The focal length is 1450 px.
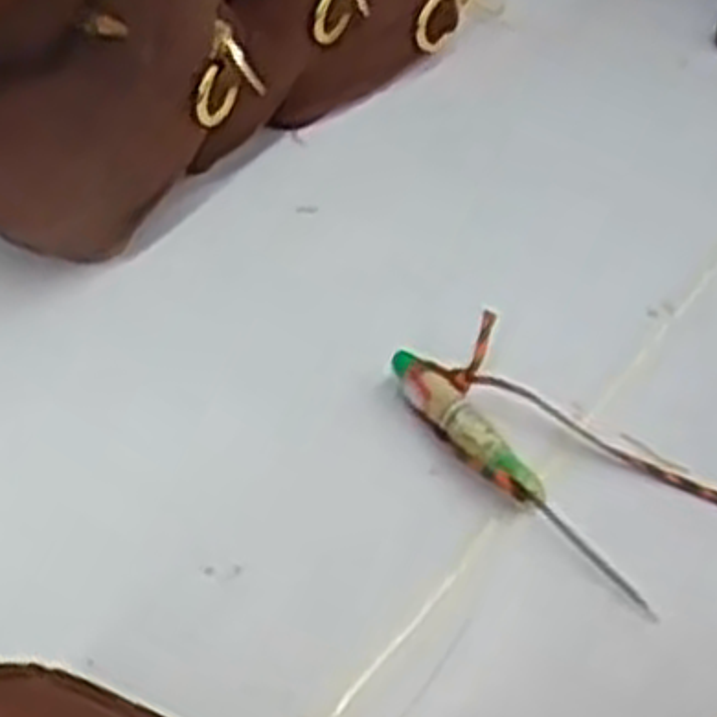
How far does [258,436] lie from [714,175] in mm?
233

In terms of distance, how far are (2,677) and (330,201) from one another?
0.874ft

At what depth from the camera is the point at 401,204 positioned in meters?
0.55

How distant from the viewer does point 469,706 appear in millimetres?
380

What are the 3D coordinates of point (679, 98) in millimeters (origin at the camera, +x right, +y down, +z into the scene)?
(134, -109, 609)

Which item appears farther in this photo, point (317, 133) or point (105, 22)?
point (317, 133)

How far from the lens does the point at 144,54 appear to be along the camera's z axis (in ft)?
1.58

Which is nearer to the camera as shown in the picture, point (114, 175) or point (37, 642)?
point (37, 642)

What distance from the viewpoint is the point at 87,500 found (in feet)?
1.41

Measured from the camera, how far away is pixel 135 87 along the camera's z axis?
0.48 meters

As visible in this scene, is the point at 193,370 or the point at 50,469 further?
the point at 193,370

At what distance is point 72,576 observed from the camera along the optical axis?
40.9cm

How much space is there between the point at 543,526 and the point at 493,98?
0.24 meters

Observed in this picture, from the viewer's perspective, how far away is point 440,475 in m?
0.44

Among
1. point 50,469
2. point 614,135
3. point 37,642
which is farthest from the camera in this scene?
point 614,135

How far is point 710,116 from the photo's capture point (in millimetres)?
601

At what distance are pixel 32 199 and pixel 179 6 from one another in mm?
84

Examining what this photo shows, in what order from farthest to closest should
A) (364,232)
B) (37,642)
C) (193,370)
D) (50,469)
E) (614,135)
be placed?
(614,135) → (364,232) → (193,370) → (50,469) → (37,642)

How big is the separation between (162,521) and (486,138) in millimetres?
239

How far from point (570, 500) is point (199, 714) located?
12.4 centimetres

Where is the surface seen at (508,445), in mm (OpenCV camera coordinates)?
(45, 26, 441)

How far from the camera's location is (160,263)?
1.706ft

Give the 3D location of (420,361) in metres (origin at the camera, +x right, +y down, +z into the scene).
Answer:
(0.019, 0.001, 0.459)
